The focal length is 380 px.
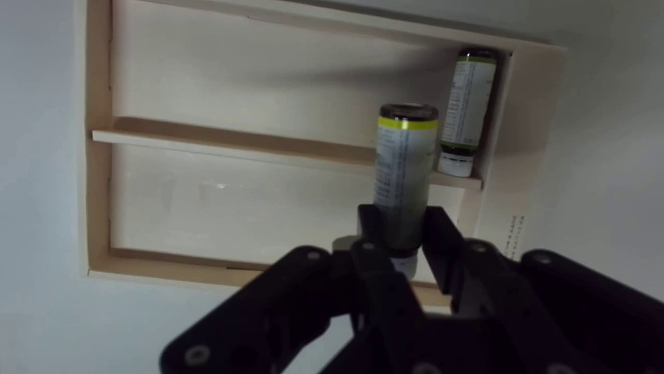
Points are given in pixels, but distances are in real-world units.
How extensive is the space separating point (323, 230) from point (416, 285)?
0.272 feet

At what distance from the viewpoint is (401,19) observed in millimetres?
242

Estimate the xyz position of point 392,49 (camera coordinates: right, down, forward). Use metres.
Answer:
(0.037, -0.089, 0.243)

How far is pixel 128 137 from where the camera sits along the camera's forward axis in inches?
8.99

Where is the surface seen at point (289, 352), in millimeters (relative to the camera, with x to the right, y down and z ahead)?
(-13, 46, 108)

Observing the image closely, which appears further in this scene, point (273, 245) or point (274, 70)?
point (273, 245)

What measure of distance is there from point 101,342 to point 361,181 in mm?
228

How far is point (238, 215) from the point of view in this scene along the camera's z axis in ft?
0.869

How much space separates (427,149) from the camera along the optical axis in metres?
0.151

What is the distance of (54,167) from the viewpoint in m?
0.250

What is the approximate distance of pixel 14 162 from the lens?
24.7cm

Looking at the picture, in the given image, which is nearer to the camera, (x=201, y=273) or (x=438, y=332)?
(x=438, y=332)

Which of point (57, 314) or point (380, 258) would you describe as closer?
point (380, 258)

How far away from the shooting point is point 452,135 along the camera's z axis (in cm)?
24.1

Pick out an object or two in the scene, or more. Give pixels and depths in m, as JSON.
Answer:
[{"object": "similar white bottle", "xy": [469, 101], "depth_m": 0.234}, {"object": "white-labelled bottle", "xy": [406, 177], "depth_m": 0.152}]

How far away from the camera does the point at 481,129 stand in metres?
0.242

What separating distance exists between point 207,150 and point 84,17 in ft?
0.314

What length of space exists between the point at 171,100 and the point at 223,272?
0.121m
